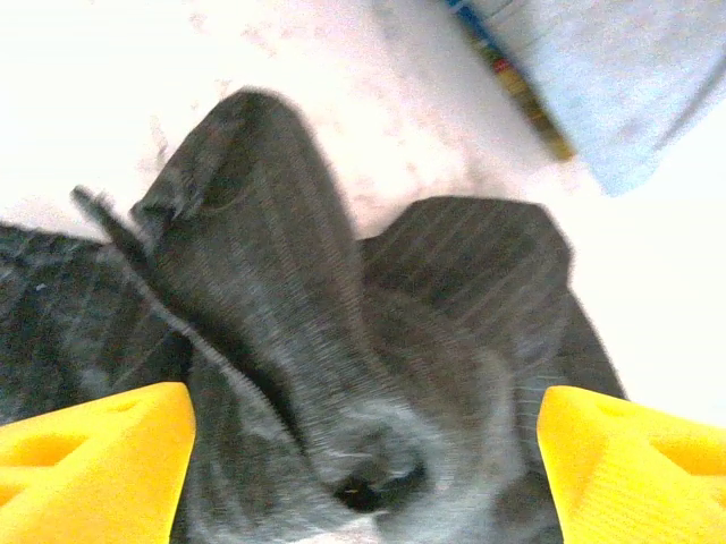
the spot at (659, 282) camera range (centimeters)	46
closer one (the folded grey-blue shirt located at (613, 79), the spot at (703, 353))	folded grey-blue shirt located at (613, 79)
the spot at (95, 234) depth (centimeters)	19
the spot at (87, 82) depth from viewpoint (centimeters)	19
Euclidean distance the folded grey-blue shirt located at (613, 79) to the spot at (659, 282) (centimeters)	30
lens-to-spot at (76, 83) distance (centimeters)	19
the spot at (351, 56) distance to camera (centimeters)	26
